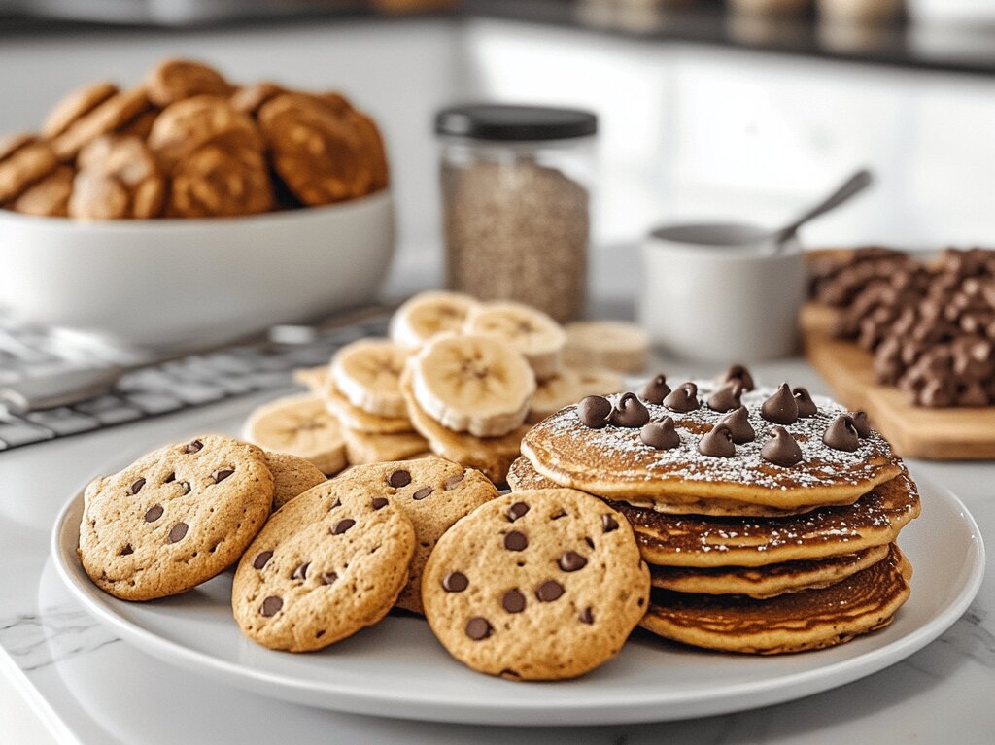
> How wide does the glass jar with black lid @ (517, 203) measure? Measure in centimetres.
approximately 7.4 cm
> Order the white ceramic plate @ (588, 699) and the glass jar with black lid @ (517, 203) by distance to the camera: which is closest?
the white ceramic plate
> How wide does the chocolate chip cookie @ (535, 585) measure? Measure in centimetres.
approximately 6.5 cm
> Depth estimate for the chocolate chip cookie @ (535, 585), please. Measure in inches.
approximately 20.0 in
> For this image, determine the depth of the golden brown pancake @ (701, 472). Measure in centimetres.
approximately 52.4 cm
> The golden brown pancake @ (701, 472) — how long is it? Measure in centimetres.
approximately 11.5 cm
